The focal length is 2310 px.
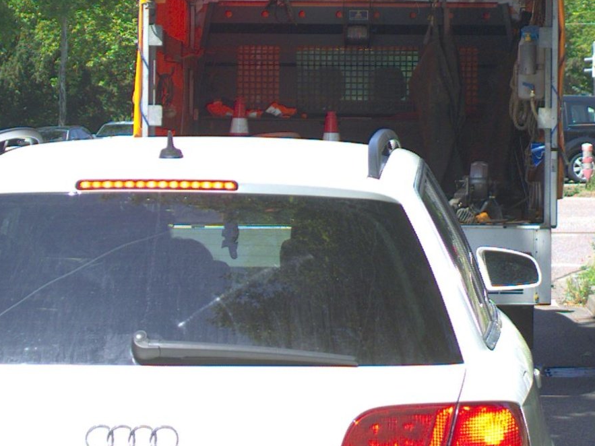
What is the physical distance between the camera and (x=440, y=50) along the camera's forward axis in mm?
14963

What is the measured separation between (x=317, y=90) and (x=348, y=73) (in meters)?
0.23

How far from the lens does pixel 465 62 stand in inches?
532

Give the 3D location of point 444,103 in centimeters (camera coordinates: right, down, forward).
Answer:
(86, -70, 1359)

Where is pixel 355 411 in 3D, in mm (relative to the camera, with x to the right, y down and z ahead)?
(108, 351, 4351)

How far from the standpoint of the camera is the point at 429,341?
4.41m

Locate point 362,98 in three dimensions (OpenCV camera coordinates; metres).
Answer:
(0.43, -0.81, 15.03)

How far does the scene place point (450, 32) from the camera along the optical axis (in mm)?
13588

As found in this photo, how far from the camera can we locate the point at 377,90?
15.1 m

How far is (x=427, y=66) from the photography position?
14968mm

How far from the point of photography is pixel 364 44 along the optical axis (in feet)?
48.9

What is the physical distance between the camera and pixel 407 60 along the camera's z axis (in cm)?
1503

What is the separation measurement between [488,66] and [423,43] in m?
0.44

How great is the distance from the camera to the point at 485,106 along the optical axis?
14968mm

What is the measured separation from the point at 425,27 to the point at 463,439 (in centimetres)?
1068

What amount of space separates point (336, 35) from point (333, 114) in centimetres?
53

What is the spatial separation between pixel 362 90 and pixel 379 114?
7.3 inches
